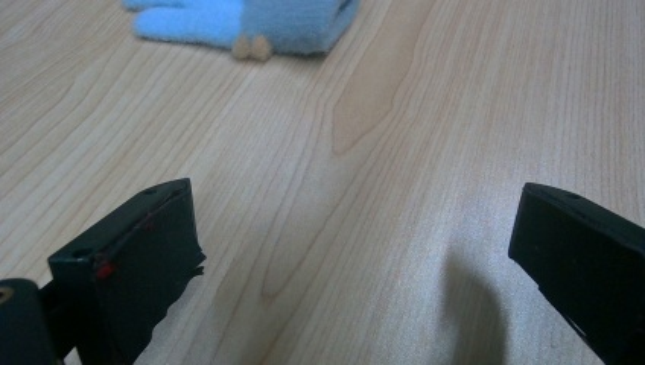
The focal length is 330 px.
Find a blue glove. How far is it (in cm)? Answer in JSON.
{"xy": [298, 26], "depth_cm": 14.3}
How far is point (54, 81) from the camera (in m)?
0.15
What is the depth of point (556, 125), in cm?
13.3
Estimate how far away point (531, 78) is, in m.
0.15
